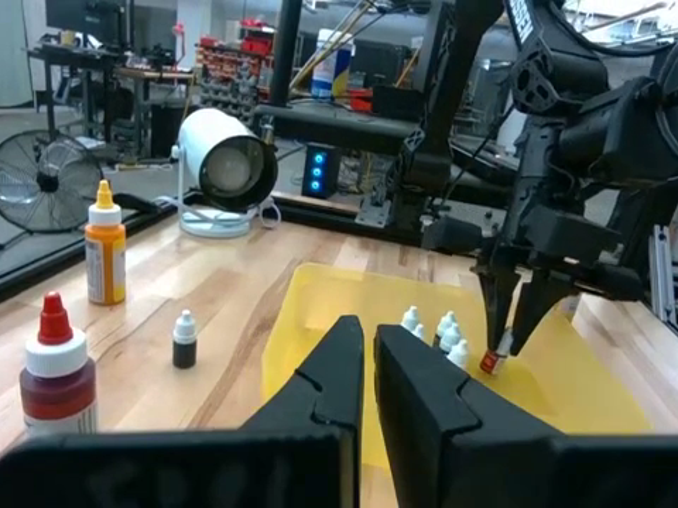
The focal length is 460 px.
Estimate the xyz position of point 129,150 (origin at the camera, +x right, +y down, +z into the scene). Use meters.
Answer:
(-1.647, -0.814, 3.553)

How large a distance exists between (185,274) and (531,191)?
391 mm

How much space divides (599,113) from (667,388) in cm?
31.6

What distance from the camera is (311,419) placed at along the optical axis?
0.195ft

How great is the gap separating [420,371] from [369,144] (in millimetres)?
724

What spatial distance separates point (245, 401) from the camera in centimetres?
36.8

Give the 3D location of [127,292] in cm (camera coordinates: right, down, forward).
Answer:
(-22.9, 4.2, 49.1)

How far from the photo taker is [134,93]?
3466 mm

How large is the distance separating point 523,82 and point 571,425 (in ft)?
0.991

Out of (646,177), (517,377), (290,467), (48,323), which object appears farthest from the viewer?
(517,377)

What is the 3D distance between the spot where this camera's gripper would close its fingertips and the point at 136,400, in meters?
0.310

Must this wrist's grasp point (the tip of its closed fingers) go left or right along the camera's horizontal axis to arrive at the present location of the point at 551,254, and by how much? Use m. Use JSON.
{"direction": "right", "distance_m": 0.157}

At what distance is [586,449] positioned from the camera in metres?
0.035

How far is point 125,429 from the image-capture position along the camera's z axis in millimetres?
322

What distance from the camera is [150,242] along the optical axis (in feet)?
2.018

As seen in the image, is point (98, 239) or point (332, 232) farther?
point (332, 232)

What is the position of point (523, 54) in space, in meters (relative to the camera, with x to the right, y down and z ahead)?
(0.165, -0.179, 0.412)

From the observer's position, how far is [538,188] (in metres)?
0.384

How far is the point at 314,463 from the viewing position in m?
0.034

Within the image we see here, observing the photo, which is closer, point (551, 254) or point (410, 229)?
point (551, 254)

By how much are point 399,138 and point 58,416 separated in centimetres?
65.1

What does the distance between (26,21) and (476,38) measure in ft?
14.155

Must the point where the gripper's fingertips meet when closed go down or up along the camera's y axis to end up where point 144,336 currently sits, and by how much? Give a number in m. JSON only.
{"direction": "down", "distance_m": 0.058}

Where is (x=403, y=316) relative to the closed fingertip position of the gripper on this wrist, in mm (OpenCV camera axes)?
(57, 45, 362)

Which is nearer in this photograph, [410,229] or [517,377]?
[517,377]

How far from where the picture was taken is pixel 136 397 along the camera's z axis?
35.5 cm

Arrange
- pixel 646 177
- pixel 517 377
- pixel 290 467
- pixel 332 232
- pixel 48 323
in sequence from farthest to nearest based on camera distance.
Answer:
pixel 332 232, pixel 517 377, pixel 646 177, pixel 48 323, pixel 290 467
